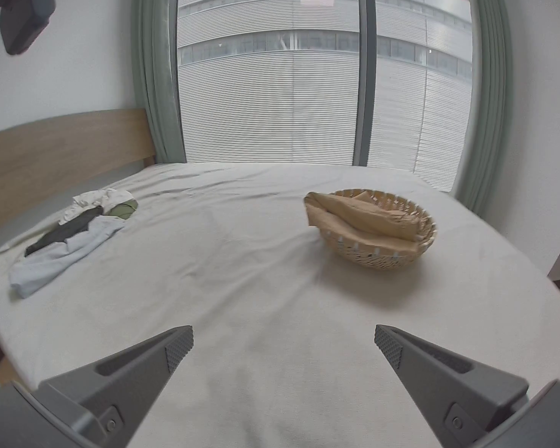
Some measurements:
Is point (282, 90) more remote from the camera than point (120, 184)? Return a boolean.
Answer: True
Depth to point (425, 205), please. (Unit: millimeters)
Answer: 667 millimetres
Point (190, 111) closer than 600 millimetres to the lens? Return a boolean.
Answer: False
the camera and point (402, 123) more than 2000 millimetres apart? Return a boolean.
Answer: False
